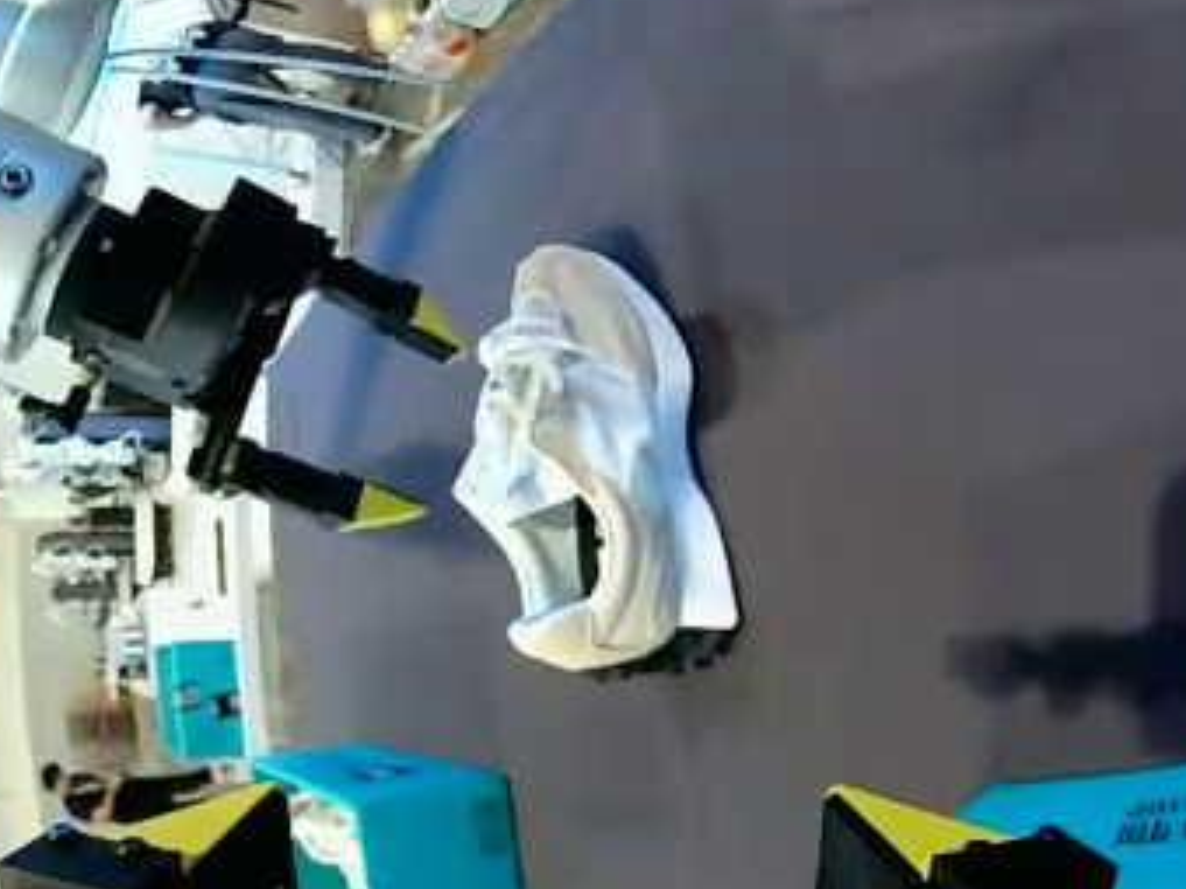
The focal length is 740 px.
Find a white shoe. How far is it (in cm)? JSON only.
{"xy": [599, 491], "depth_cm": 38.2}
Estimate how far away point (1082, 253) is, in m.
0.25
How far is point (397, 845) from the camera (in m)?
0.53
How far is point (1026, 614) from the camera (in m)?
0.28
